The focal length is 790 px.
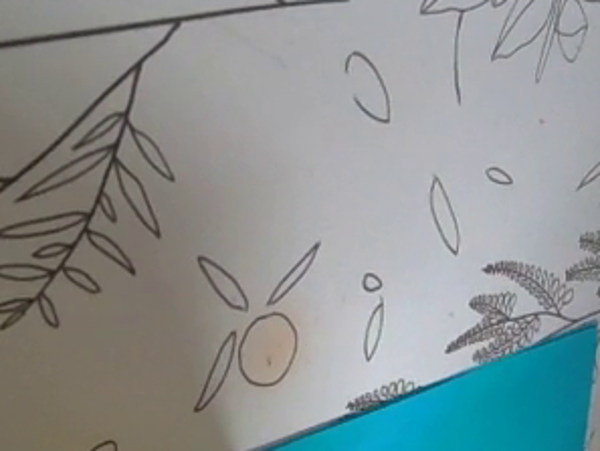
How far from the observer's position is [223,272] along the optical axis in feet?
0.28

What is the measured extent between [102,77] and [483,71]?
6.1cm

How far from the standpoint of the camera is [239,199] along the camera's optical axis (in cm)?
8.6

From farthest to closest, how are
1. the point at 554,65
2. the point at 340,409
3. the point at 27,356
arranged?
the point at 554,65 > the point at 340,409 > the point at 27,356

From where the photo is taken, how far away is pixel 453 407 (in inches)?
4.78

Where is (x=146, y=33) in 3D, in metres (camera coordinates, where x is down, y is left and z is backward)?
(-0.018, 0.015, -0.075)

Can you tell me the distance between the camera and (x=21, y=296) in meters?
0.07

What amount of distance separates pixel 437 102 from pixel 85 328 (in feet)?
0.19

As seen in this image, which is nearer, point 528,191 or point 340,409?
point 340,409

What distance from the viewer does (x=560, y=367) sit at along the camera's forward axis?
0.14 meters

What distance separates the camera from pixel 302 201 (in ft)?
0.30

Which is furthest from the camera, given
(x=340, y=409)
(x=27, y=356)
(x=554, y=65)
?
(x=554, y=65)

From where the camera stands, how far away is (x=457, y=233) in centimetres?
11.6

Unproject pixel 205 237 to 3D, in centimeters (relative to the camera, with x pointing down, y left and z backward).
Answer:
(0.1, 1.0, -8.4)

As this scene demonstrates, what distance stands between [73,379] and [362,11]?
5.4 cm

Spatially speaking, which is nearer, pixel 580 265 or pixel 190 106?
pixel 190 106

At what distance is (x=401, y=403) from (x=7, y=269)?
0.06 m

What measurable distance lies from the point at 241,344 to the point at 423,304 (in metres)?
0.03

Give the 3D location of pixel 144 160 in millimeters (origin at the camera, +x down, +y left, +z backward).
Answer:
(-6, 15, -77)

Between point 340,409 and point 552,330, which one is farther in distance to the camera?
point 552,330

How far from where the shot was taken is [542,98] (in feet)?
0.41

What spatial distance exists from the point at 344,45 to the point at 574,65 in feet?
0.18

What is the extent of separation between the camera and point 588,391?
0.503 ft
